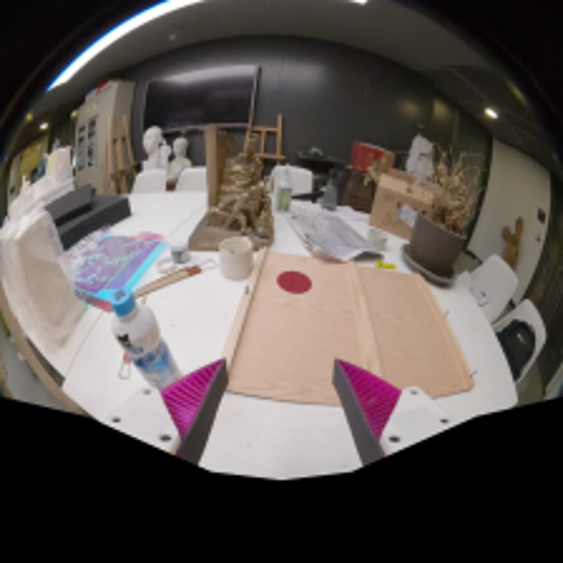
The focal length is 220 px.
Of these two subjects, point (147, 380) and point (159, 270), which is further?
point (159, 270)

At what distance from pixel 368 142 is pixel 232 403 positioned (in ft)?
9.093

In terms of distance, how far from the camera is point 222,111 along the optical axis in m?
1.851

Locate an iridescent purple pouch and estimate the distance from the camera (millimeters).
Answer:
[114, 262], 502 millimeters

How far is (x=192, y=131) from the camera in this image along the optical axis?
6.716 ft

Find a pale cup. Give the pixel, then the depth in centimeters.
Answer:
(237,255), 52.0 centimeters

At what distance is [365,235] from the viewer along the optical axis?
911mm

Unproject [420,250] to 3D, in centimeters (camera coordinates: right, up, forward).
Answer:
(49.8, 10.9, 67.4)

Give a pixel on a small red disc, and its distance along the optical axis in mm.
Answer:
(295, 285), 565 mm

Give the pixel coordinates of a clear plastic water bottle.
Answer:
(147,345)

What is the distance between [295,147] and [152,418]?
2.653m

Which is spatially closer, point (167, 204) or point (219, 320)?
point (219, 320)

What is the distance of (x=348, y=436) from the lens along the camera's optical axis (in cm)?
27.0

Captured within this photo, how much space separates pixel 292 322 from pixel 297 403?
179 mm

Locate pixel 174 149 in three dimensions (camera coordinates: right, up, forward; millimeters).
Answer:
(-1262, 1524, 1986)

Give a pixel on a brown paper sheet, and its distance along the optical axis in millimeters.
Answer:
[353, 327], 465 millimeters

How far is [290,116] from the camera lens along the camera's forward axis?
1963 millimetres

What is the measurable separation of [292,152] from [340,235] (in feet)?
6.216

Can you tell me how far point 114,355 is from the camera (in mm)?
319

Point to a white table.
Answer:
(277, 433)

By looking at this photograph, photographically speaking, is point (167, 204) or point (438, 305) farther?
point (167, 204)

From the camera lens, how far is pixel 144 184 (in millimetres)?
1621

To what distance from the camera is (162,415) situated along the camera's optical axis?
0.071 metres
